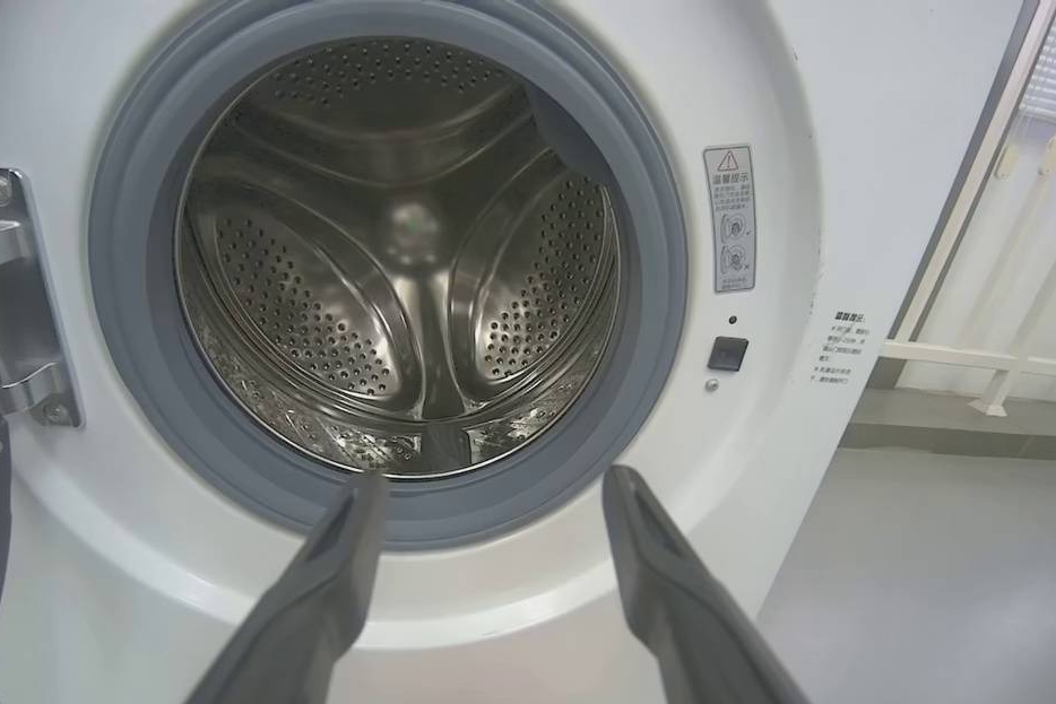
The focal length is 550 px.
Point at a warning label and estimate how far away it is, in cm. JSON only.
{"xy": [727, 159], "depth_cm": 28.7}
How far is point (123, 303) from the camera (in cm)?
28.2
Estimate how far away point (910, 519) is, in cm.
101.8
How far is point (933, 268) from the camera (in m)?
1.280
